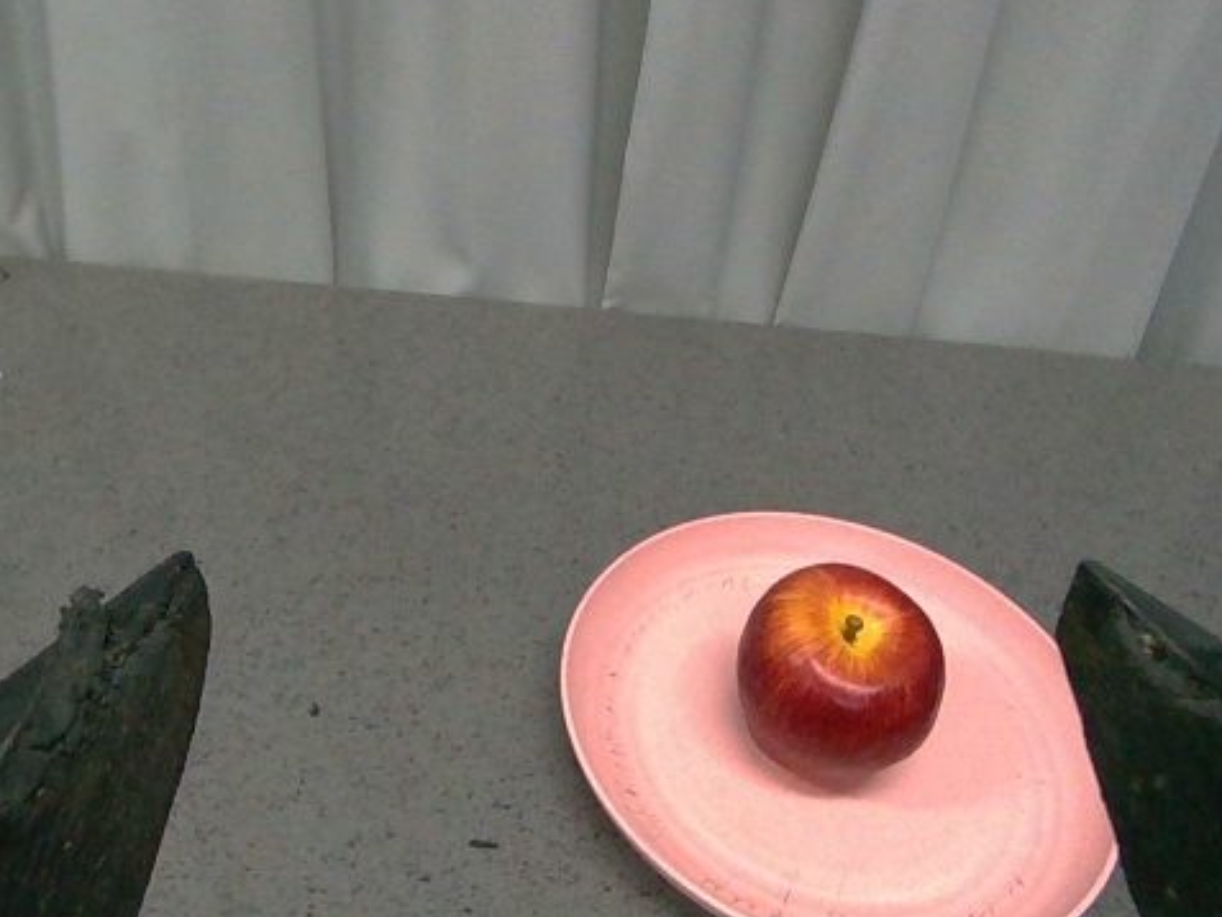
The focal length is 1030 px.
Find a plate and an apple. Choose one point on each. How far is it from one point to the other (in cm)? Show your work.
Plate: at (974, 849), depth ≈ 39.3 cm
Apple: at (836, 646), depth ≈ 38.9 cm
Difference across the image ≈ 9.7 cm
Depth difference = 39.3 − 38.9 = 0.4 cm
Total distance = √(difference across the image² + depth difference²) = √(9.7² + 0.4²) = 9.7 cm
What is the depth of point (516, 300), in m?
0.77
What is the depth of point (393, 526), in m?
0.54
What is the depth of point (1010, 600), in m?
0.48
